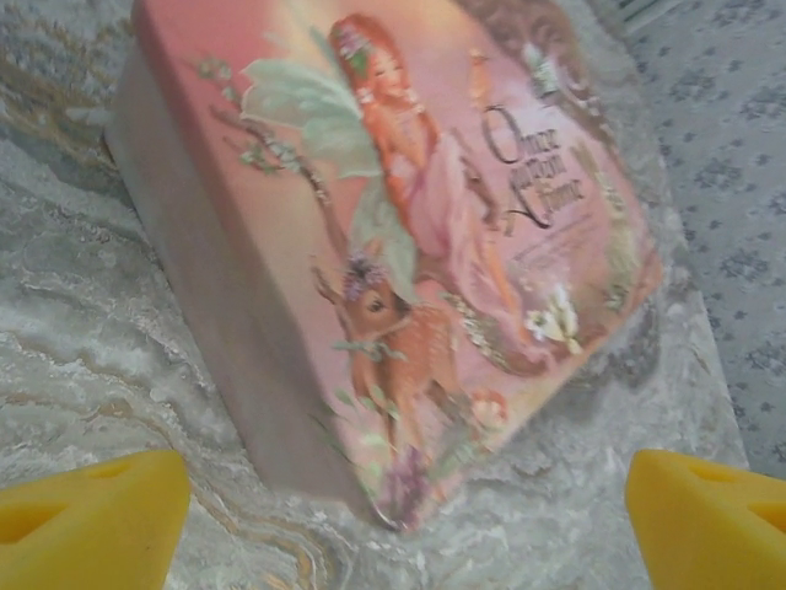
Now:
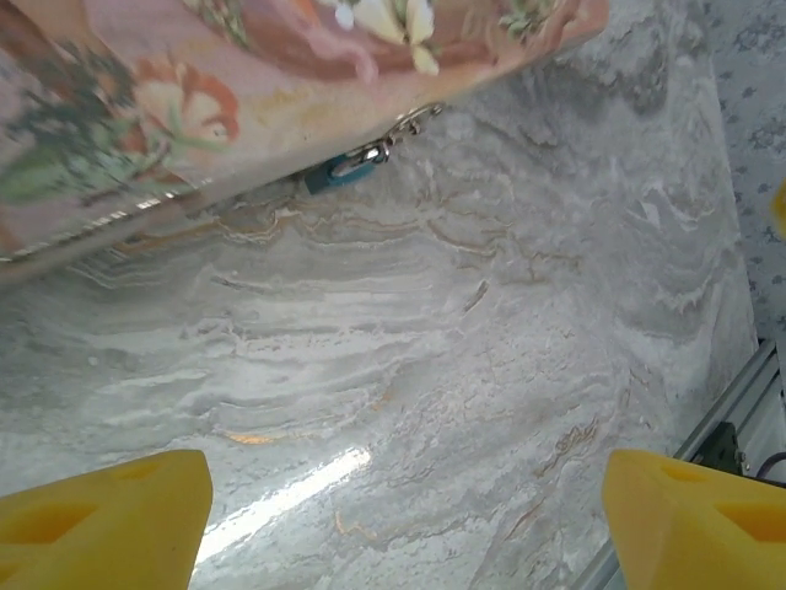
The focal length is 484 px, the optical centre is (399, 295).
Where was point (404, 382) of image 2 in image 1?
out of view
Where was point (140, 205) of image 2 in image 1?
moved
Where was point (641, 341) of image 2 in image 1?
out of view
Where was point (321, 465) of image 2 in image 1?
out of view
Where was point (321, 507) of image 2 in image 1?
out of view
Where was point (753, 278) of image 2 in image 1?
hidden
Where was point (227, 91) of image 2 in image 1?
moved
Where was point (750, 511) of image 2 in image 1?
on the gripper
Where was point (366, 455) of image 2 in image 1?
out of view
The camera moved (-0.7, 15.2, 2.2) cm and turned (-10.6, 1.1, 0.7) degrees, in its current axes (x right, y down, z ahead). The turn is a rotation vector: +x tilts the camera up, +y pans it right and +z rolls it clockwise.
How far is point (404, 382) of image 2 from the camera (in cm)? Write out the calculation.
Match in image 1: out of view, so can't triangulate
Estimated depth ≈ 22.4 cm
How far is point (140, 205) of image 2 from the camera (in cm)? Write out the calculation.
Match in image 1: it moved, so can't triangulate
Estimated depth ≈ 8.2 cm
